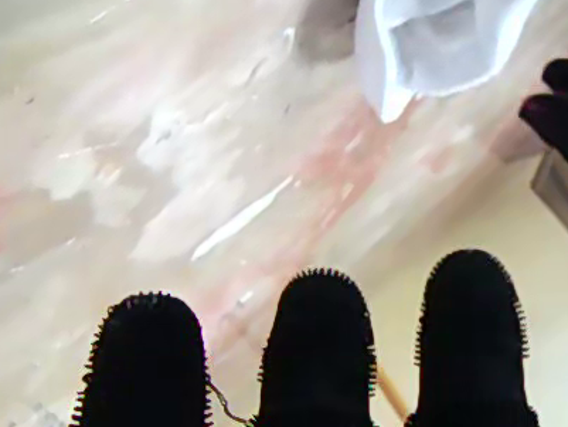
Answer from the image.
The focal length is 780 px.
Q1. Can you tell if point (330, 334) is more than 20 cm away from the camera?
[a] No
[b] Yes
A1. a

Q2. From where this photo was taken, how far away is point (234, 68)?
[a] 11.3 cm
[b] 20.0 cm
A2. b

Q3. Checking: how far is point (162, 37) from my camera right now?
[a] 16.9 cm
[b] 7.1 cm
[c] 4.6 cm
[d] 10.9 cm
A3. a

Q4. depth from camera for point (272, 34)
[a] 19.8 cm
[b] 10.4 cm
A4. a

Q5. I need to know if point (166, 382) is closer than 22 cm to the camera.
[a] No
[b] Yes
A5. b

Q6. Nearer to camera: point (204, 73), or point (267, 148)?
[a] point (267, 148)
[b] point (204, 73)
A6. b

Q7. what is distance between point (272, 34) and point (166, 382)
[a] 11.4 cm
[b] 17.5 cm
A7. a

